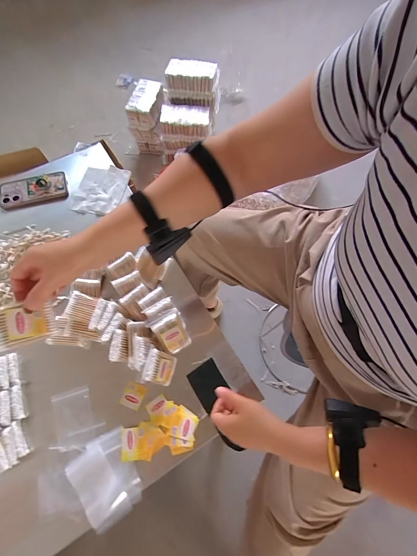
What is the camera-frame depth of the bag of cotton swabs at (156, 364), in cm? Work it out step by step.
Opposite edges: (156, 348), (144, 382)
True size across the view ≈ 6.8 cm
Size in pixels = √((156 - 144)² + (382 - 348)²) = 36 px
Focal length ≈ 270 px
Distance = focal length × true size / size in pixels = 270 × 6.8 / 36 = 51.0 cm
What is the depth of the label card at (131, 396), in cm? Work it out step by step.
Opposite edges: (140, 383), (129, 408)
True size across the view ≈ 5.4 cm
Size in pixels = √((140 - 129)² + (408 - 383)²) = 27 px
Distance = focal length × true size / size in pixels = 270 × 5.4 / 27 = 54.0 cm
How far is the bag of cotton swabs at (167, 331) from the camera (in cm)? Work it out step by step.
Opposite edges: (163, 317), (184, 348)
True size across the view ≈ 7.6 cm
Size in pixels = √((184 - 163)² + (348 - 317)²) = 37 px
Distance = focal length × true size / size in pixels = 270 × 7.6 / 37 = 55.5 cm
